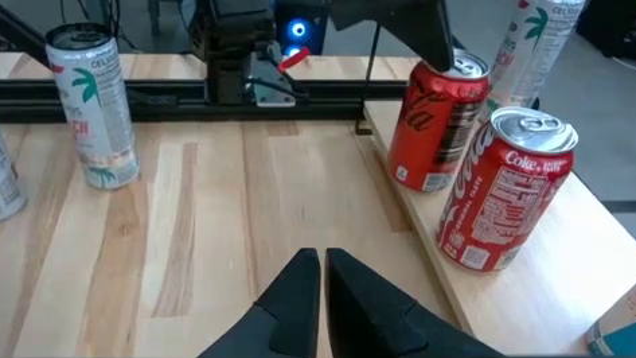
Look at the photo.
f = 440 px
<question>If I poke the left side of the Coke can located at (444, 96), as seen in the image, does it move closer to the dark-topped can located at (80, 43)?</question>
<answer>no</answer>
<question>If a robot told to pick up whichever of the dark-topped can located at (80, 43) or the red can located at (519, 160) is on the left grabbed the wrong one, which did it grab?</question>
<answer>the red can</answer>
<question>If the photo were rotated 90 degrees clockwise, which would be further left: the red can located at (519, 160) or the Coke can located at (444, 96)?</question>
<answer>the red can</answer>
<question>Would the centre of the photo get closer to the Coke can located at (444, 96) if the Coke can located at (444, 96) were nudged slightly leftward?</question>
<answer>yes</answer>
<question>With pixel rows counted downward from the top edge, which has the smaller row number, the Coke can located at (444, 96) or the red can located at (519, 160)?</question>
<answer>the Coke can</answer>
